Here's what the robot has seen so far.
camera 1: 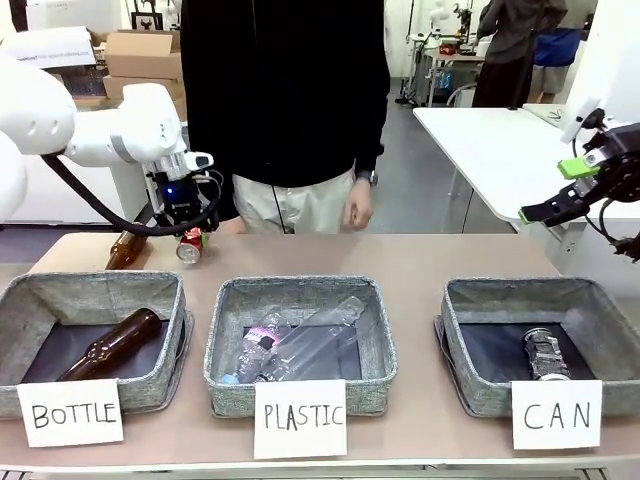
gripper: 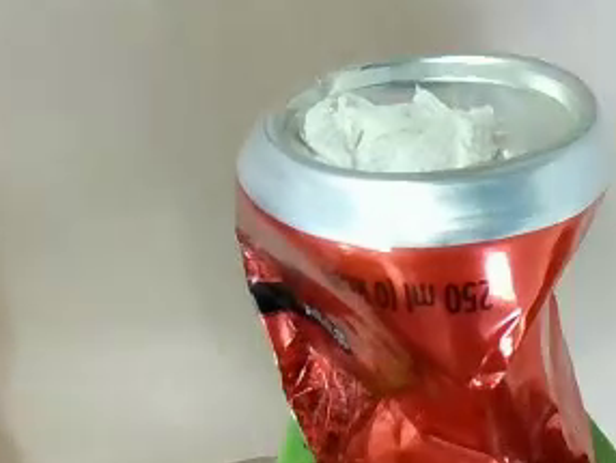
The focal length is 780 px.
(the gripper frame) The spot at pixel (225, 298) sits 18.3 cm from the camera.
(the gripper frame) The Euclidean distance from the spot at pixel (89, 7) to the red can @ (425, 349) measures 9.5 cm.
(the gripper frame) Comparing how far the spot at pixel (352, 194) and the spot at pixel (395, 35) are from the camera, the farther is the spot at pixel (395, 35).
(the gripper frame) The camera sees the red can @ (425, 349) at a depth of 9.9 cm.
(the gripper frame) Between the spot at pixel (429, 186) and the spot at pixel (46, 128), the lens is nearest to the spot at pixel (429, 186).
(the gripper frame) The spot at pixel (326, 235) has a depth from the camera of 9.5 cm.
